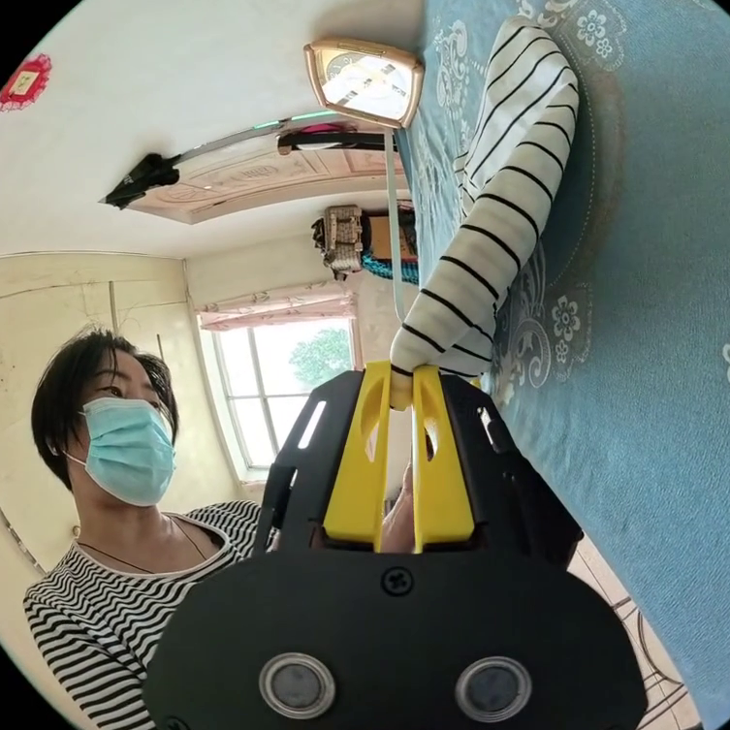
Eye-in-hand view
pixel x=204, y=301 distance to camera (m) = 3.4
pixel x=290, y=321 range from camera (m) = 3.3
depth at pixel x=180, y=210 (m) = 1.8
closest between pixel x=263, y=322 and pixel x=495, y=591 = pixel x=495, y=591
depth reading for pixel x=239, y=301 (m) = 3.3
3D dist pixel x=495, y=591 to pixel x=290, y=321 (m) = 3.5
